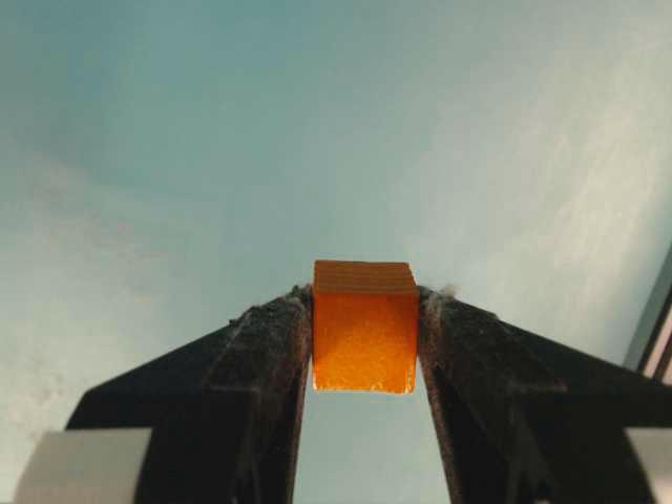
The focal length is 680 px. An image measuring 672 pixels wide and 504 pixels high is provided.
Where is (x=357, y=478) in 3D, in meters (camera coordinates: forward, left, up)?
(0.429, -0.016, -0.136)

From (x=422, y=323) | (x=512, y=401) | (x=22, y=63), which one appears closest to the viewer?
(x=512, y=401)

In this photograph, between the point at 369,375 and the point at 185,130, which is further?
the point at 185,130

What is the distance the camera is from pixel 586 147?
0.377 metres

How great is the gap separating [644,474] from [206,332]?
0.344 m

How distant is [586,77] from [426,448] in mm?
236

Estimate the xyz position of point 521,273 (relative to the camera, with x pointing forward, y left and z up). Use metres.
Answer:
(0.402, -0.112, -0.007)

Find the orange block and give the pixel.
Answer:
(364,336)

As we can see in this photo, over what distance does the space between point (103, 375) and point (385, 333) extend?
11.98 inches

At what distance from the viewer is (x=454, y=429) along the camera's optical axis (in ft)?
0.403

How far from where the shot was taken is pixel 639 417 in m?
0.079

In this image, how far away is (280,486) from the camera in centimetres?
11.8

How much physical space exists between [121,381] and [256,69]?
11.25 inches

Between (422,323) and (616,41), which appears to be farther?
(616,41)

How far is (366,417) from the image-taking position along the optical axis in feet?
1.357

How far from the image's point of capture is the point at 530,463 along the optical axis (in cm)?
8.0

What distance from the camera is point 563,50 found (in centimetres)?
36.0

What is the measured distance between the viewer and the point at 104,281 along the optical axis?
0.383 meters
